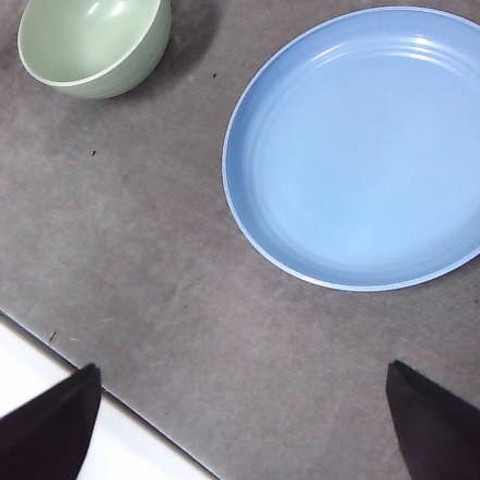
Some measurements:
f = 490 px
What is the plate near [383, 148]'s position relative to the fingertips, in the tool frame? Answer: 94 millimetres right; 22 millimetres up; 235 millimetres forward
How far must the end effector move forward until its tips are level with the bowl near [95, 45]? Answer: roughly 394 millimetres
From the wrist camera's point of view, how high or low is the bowl relative to the gripper's aim? Answer: 92 millimetres up
